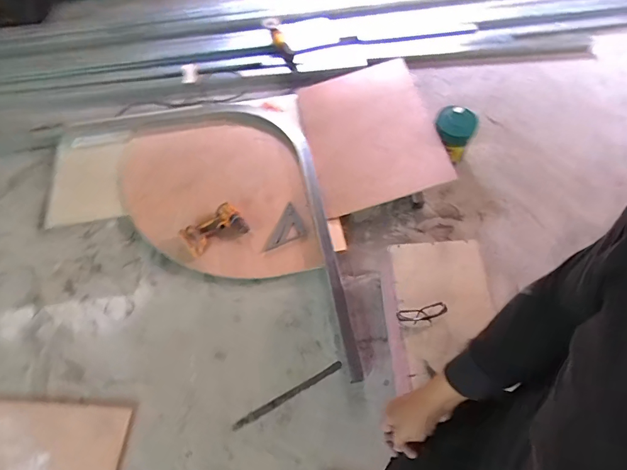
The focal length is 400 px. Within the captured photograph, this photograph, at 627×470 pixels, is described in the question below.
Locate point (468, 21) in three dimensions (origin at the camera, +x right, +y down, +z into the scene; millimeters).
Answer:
(778, -1073, 1966)

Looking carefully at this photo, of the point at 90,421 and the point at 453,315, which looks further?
the point at 90,421

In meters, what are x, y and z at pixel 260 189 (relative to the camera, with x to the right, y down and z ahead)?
(-0.213, -0.186, 1.661)

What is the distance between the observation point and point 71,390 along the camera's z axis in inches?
50.65

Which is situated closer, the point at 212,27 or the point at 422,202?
the point at 422,202

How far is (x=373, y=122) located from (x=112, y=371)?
1284 mm

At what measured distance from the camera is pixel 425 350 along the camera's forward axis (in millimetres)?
1069

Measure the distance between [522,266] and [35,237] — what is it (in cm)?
178.0

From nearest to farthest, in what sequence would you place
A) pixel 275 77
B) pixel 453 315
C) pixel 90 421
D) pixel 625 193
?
1. pixel 453 315
2. pixel 90 421
3. pixel 625 193
4. pixel 275 77

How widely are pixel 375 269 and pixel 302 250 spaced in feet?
0.928

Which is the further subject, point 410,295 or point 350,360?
point 350,360

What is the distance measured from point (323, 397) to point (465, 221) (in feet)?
2.803

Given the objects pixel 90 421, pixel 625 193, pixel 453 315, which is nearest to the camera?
pixel 453 315

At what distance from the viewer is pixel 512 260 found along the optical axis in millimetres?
1457

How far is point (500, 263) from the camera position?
1458mm

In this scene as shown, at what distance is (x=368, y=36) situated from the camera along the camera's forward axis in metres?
2.145

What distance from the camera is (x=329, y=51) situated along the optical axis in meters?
1.980

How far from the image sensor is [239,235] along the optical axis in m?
1.504

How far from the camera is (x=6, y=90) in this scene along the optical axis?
1953 millimetres

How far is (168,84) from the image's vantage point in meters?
1.951

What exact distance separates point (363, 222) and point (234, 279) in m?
0.535

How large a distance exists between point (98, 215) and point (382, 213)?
3.569 ft

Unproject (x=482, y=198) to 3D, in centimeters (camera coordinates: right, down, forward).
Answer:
(68.4, -14.8, 157.8)
